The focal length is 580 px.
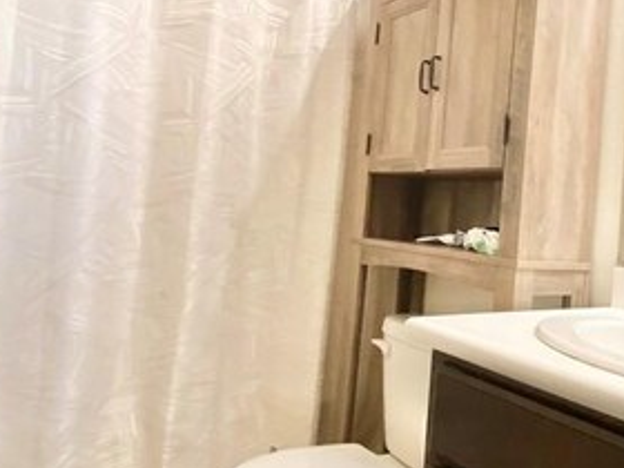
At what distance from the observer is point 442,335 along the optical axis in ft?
2.85

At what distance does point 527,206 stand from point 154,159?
0.93 meters

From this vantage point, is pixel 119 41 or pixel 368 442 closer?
pixel 119 41

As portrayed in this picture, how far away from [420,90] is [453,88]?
129 millimetres

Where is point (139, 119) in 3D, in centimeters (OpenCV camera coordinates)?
(-41, -29, 150)

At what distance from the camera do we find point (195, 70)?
1.55 meters

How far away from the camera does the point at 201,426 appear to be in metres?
1.62

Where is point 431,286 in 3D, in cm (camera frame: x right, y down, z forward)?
(37, 15, 171)

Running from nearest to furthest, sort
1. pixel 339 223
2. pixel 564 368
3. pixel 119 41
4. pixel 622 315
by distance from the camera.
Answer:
pixel 564 368, pixel 622 315, pixel 119 41, pixel 339 223

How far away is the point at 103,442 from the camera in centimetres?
153

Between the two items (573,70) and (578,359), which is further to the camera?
(573,70)

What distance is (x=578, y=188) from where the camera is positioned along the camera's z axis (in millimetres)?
1212

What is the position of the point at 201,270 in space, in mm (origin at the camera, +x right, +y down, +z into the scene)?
(-274, 89, 1599)

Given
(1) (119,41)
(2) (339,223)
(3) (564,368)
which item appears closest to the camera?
(3) (564,368)

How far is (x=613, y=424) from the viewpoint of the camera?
25.0 inches

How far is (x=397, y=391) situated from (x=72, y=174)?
0.92m

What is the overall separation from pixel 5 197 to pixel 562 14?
1.28 meters

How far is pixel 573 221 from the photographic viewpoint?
3.99ft

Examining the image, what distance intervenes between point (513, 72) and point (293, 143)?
0.72m

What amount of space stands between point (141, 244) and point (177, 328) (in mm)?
237

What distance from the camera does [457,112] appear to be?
4.29 ft

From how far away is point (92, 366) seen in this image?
150 centimetres

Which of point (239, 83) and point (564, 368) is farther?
point (239, 83)
